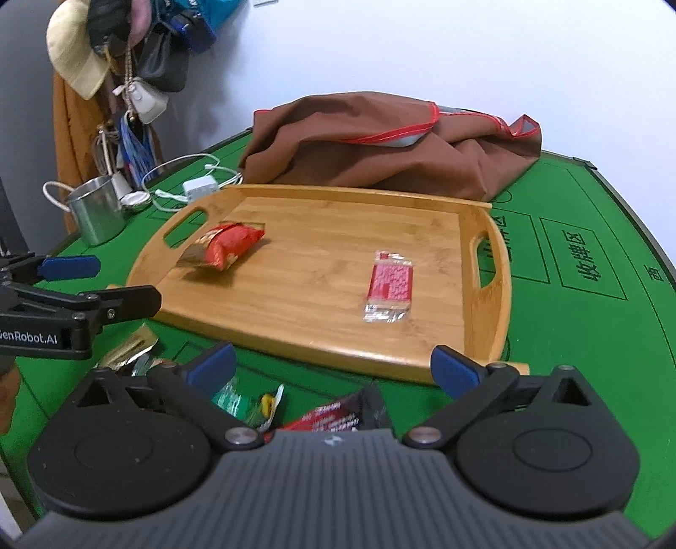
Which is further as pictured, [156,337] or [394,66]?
[394,66]

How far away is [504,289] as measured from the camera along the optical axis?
8.49 inches

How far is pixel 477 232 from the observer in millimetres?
303

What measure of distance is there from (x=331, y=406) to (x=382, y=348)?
0.063m

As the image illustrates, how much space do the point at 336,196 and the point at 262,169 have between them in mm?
118

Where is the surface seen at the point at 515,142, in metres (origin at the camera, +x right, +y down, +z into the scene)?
(0.389, -0.268, 0.553)

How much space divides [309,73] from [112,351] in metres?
0.846

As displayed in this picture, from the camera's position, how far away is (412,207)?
38.5cm

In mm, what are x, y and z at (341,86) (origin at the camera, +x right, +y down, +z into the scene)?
(23, -504, 771)

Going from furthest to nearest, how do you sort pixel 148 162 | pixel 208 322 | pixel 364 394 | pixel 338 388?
pixel 148 162, pixel 208 322, pixel 338 388, pixel 364 394

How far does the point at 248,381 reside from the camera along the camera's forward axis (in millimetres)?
216

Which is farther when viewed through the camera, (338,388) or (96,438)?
(338,388)

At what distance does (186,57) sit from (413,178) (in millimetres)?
746

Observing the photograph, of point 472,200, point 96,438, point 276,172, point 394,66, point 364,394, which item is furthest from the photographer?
point 394,66

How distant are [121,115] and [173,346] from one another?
833 millimetres

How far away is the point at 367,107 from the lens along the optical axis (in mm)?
406

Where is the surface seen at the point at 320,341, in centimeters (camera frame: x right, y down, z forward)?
(-0.9, 4.9, 20.8)

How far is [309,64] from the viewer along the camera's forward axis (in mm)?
758

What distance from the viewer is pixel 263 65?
797 millimetres

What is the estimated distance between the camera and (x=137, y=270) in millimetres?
286

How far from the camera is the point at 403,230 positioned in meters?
0.346

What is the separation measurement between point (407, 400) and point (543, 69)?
82.0cm

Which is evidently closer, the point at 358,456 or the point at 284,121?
the point at 358,456
